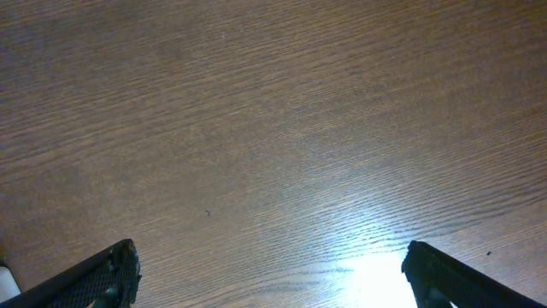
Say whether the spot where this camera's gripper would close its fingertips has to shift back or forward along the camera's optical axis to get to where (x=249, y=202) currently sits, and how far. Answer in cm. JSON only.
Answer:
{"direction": "forward", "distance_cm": 14.4}

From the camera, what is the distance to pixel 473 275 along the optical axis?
0.067 m

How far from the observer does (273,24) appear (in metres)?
0.223

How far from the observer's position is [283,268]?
9.82 inches

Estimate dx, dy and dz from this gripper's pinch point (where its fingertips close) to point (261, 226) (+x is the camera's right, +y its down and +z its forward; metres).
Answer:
(-0.008, 0.029, 0.147)

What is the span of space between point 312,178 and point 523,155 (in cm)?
21.0

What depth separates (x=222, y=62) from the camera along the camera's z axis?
222 millimetres

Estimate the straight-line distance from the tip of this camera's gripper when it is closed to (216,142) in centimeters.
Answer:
14.8

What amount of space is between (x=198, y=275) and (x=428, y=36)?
289mm

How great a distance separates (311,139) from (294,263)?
0.113 meters

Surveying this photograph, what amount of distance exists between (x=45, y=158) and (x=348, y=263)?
0.885ft

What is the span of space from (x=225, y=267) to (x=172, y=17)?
21.0 cm

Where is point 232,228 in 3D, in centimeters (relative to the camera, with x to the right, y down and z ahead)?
(-3.3, 6.6, 24.0)

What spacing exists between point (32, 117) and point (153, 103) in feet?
0.297

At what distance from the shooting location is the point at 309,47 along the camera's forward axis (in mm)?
228

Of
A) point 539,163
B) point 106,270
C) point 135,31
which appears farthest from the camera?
point 539,163

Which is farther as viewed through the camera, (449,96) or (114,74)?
(449,96)

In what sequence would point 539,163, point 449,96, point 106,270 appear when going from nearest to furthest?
point 106,270 < point 449,96 < point 539,163

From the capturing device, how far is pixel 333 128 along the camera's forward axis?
0.785 ft

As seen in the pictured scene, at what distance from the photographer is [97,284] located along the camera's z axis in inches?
2.87

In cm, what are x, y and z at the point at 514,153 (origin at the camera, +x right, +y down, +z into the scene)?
(23.3, 0.1, 26.3)

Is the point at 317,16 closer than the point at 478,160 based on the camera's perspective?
Yes

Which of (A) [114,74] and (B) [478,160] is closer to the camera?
(A) [114,74]

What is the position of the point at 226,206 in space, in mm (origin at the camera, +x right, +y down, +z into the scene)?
(-38, 46, 236)

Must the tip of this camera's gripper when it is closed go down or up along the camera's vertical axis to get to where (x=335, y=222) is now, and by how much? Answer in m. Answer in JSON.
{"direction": "down", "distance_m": 0.028}

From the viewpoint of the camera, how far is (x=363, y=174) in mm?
248

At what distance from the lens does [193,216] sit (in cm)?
23.4
